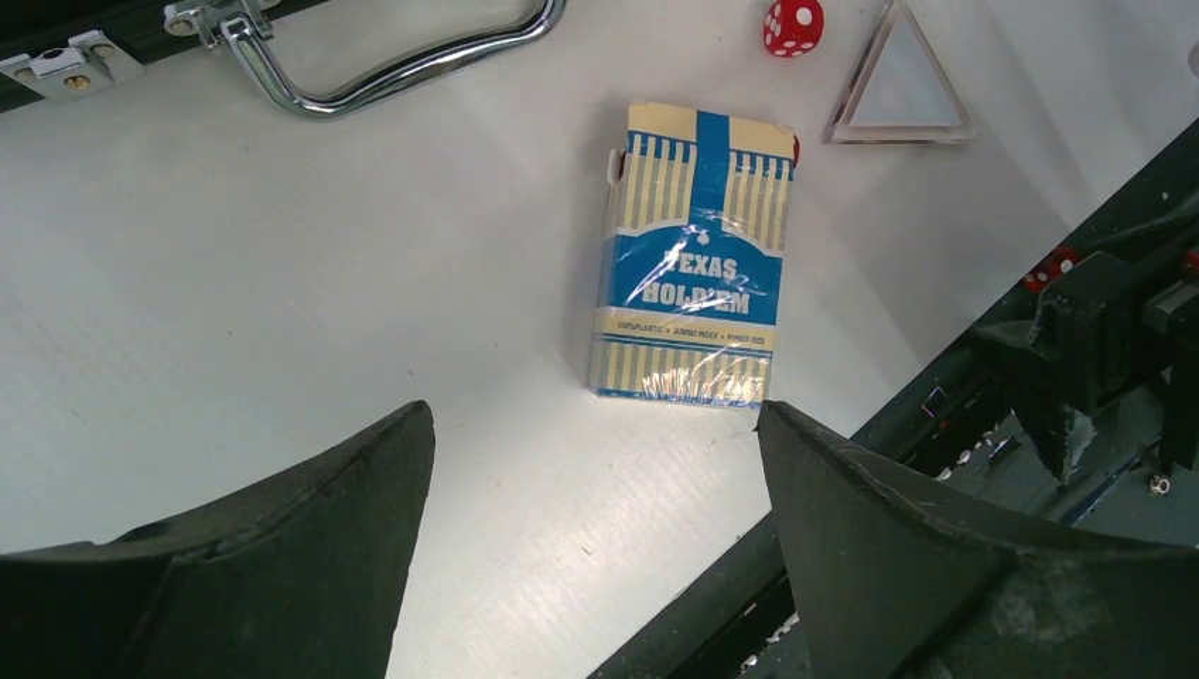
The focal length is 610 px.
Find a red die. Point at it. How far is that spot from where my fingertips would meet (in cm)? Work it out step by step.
Where the fingertips would meet: at (596, 414), depth ≈ 14.9 cm
Red die: at (792, 28), depth ≈ 23.2 cm
Ahead = object depth − fingertip depth = 23.2 − 14.9 = 8.3 cm
Right of the fingertips ≈ 7.5 cm
Down from the fingertips ≈ -13.8 cm
Distance = √(ahead² + right² + down²) = √(8.3² + 7.5² + (-13.8)²) = 17.8 cm
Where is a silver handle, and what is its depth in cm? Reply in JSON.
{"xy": [248, 27], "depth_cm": 18.1}
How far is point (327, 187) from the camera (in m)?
0.215
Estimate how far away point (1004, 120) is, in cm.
27.0
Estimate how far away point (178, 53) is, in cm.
20.4
